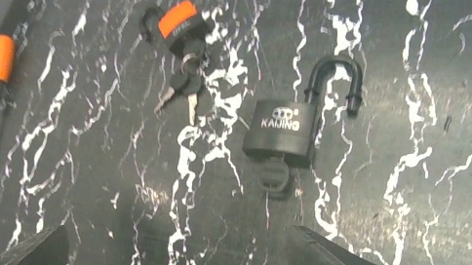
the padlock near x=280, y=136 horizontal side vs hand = right
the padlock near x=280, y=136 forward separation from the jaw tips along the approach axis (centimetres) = 16.3
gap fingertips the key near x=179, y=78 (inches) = 11.8
